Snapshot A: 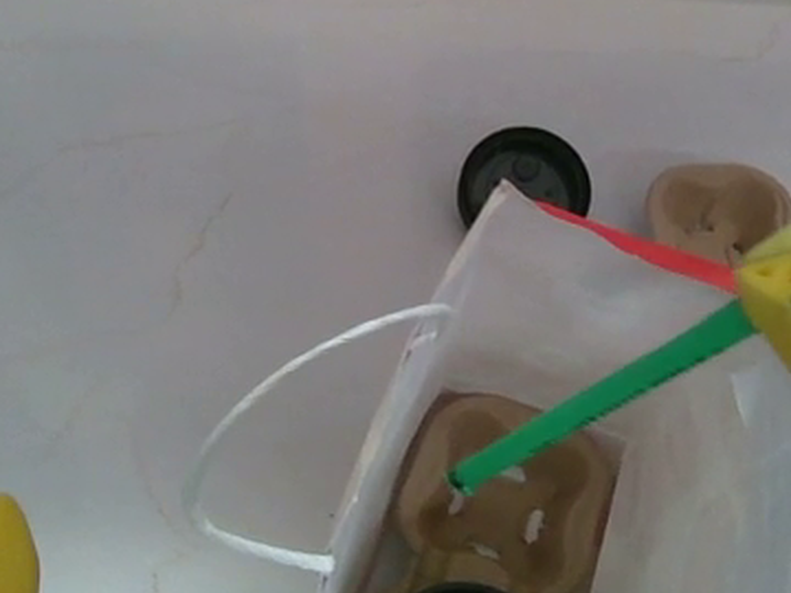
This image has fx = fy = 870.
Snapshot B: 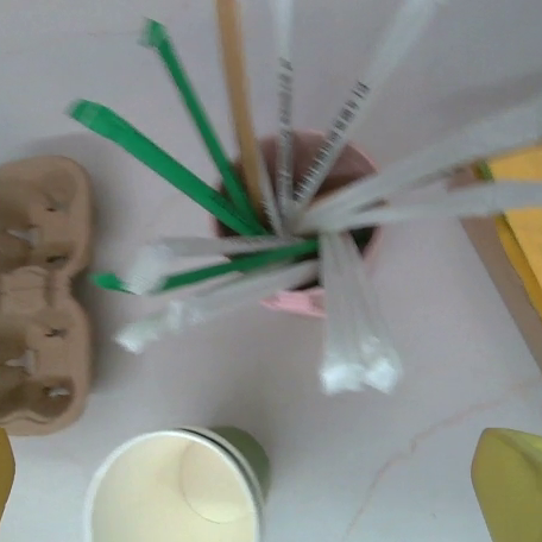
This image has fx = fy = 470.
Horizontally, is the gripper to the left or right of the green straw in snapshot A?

left

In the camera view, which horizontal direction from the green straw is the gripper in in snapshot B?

right

